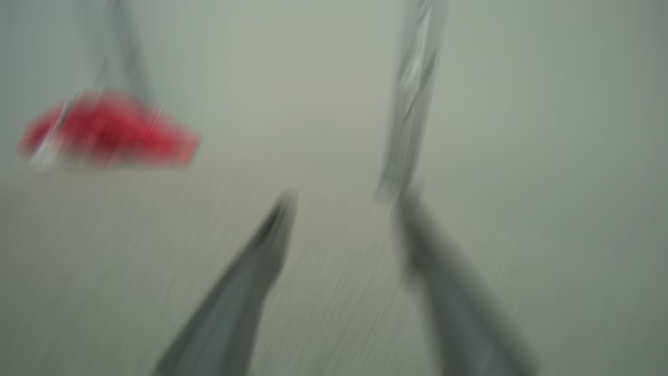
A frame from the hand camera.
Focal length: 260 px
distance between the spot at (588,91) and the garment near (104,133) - 75.5 cm
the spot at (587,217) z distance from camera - 46.9 cm
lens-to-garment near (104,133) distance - 36.2 cm
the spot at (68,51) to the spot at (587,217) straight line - 132.9 cm
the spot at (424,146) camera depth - 56.9 cm
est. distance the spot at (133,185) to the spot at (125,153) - 12.9 cm
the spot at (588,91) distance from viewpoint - 40.1 cm
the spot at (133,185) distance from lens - 29.4 cm
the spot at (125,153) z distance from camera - 38.1 cm
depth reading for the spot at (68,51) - 68.3 cm
